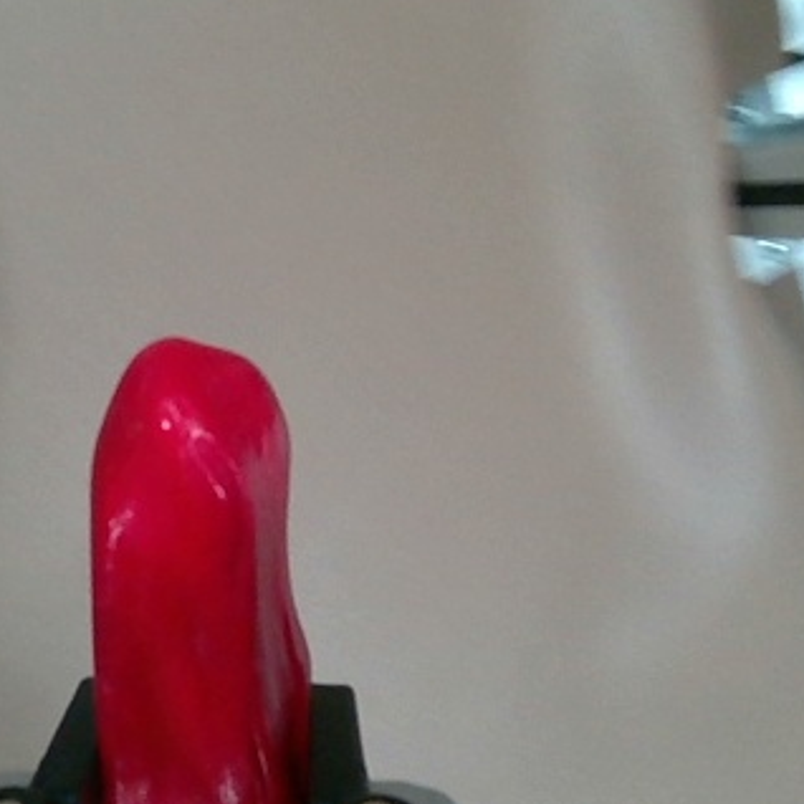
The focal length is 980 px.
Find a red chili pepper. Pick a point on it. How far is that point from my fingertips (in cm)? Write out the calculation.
Where the fingertips would meet: at (214, 778), depth ≈ 16.4 cm
Red chili pepper: at (203, 686), depth ≈ 12.4 cm
Forward = object depth - fingertip depth = 12.4 - 16.4 = -4.0 cm
Right of the fingertips ≈ 0.1 cm
Down from the fingertips ≈ -2.7 cm
Total distance = √(forward² + right² + down²) = √((-4.0)² + 0.1² + (-2.7)²) = 4.8 cm
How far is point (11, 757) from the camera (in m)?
0.343
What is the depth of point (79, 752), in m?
0.136
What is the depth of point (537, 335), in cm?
38.0
